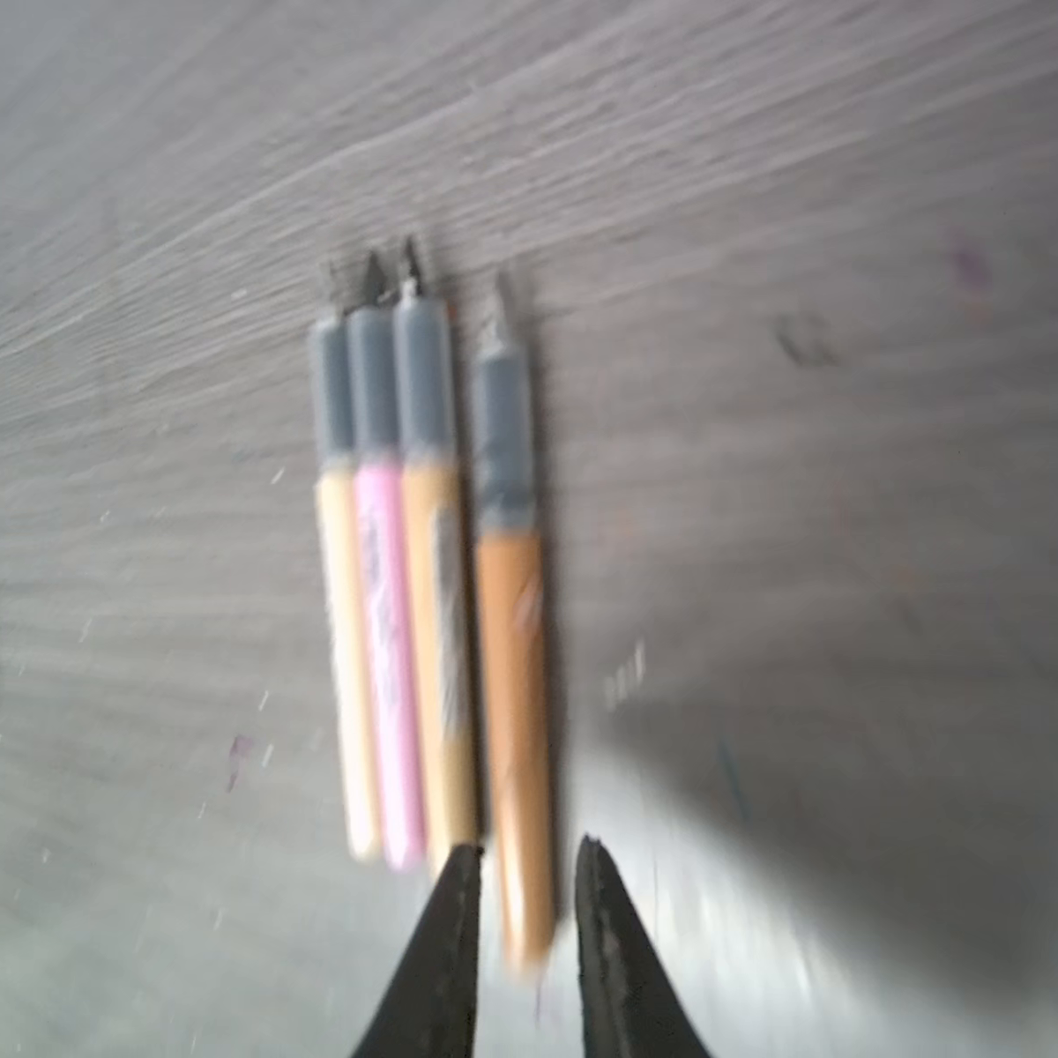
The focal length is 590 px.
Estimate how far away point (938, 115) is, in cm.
8.2
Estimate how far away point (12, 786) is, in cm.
24.9
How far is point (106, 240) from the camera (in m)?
0.19
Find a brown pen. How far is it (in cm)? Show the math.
Position in the image: (515, 686)
Edges: (478, 632), (544, 628)
Size in pixels = sqrt((544 - 478)^2 + (632 - 628)^2) = 66 px
True size ≈ 1.3 cm
Distance = focal length * true size / size in pixels = 590 * 1.3 / 66 = 11.6 cm
